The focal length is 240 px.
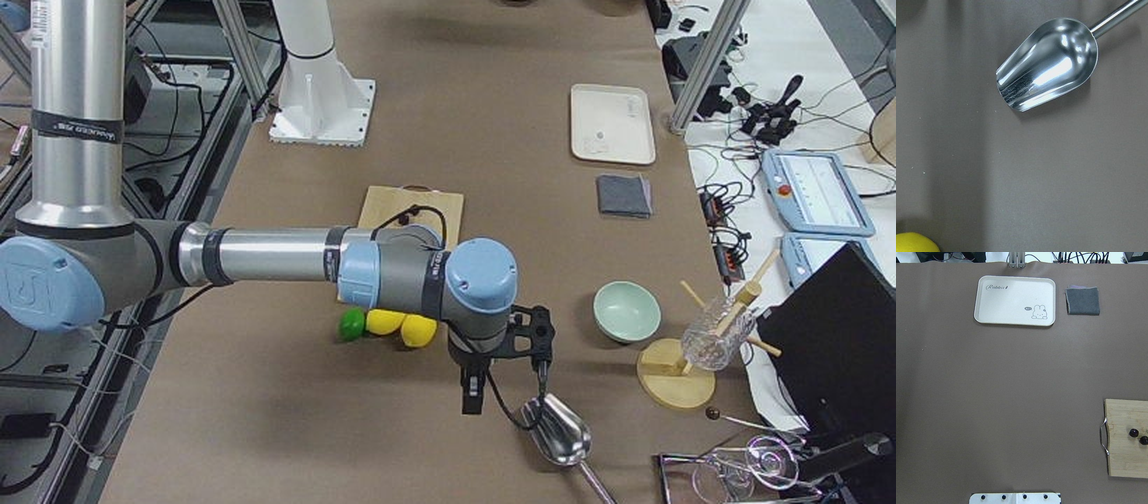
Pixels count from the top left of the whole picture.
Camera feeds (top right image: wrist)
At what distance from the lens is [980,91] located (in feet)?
1.201

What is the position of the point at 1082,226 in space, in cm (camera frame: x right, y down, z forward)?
(9.2, 15.3, 36.8)

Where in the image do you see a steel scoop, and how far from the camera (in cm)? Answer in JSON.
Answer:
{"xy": [1048, 63], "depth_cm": 34.0}

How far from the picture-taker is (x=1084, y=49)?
1.092ft

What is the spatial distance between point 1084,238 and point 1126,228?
0.065 metres

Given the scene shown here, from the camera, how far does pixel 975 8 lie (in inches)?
14.36

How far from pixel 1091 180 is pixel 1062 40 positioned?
0.210m

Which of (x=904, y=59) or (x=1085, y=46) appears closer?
(x=1085, y=46)

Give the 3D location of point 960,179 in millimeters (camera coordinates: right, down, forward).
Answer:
(-94, 81, 368)

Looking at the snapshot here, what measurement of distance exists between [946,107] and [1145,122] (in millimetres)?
301

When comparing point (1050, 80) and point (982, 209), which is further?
point (982, 209)

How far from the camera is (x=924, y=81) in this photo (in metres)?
0.367

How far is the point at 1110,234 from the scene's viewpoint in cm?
36.8

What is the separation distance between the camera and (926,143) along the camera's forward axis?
14.49 inches

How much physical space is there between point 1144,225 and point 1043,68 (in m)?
0.279

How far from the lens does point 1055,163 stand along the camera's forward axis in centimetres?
36.7

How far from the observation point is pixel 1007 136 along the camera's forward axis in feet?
1.203

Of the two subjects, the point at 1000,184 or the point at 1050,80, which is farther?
the point at 1000,184
